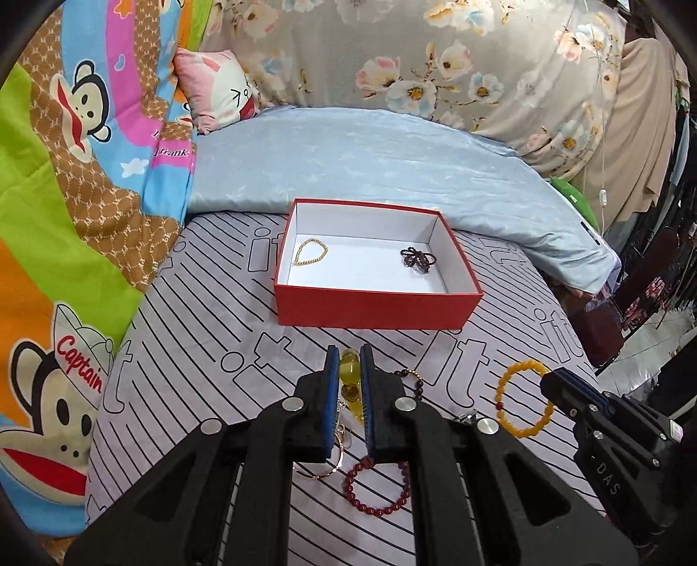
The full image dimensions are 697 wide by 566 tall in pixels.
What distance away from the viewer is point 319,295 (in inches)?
10.20

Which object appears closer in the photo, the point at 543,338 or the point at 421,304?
the point at 421,304

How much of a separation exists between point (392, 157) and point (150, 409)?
71.3cm

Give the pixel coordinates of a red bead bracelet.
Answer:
(377, 490)

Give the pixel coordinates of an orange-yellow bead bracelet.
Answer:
(521, 401)

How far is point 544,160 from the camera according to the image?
937 mm

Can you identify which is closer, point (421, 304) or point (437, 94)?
point (421, 304)

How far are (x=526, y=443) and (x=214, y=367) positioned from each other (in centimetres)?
35.2

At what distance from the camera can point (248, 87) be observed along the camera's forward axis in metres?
0.801

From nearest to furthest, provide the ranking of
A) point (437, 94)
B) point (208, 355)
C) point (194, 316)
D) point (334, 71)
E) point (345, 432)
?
point (345, 432)
point (208, 355)
point (194, 316)
point (334, 71)
point (437, 94)

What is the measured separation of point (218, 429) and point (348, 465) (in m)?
0.185

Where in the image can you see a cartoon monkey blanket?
(65,218)

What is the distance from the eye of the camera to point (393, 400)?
8.1 cm

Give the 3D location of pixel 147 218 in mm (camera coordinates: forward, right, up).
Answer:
(372, -363, 116)

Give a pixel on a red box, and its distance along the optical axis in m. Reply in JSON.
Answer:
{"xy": [375, 308], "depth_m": 0.277}

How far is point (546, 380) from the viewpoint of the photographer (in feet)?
0.448

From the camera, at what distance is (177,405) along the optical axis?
0.679 ft

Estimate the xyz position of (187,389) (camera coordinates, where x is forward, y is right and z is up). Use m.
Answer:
(0.222, -0.164, -0.108)

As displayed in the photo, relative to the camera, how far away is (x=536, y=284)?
0.409 metres

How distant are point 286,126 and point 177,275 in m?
0.680

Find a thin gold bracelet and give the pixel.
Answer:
(310, 251)

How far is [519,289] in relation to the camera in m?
0.386

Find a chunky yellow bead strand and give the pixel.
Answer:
[350, 375]
